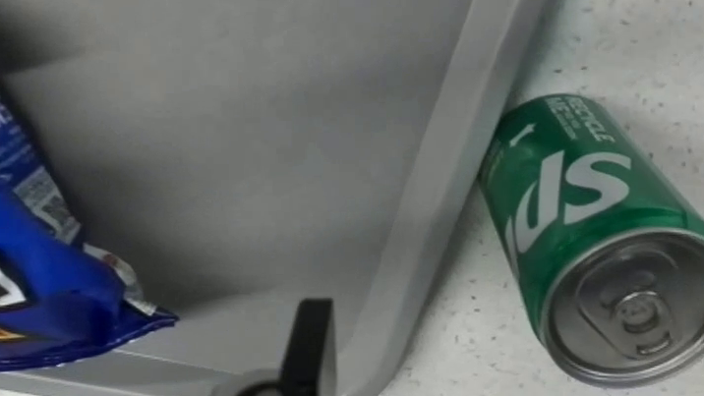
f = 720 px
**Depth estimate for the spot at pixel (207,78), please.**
263 millimetres

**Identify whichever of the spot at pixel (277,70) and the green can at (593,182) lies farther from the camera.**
the spot at pixel (277,70)

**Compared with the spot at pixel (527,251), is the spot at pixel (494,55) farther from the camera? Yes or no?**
yes

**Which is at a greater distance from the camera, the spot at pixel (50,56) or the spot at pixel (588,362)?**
the spot at pixel (50,56)

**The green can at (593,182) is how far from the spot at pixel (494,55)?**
68 millimetres

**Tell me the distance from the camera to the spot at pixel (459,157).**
263 millimetres

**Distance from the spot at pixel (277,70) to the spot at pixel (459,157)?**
73 millimetres

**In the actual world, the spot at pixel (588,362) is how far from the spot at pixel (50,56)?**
206 millimetres

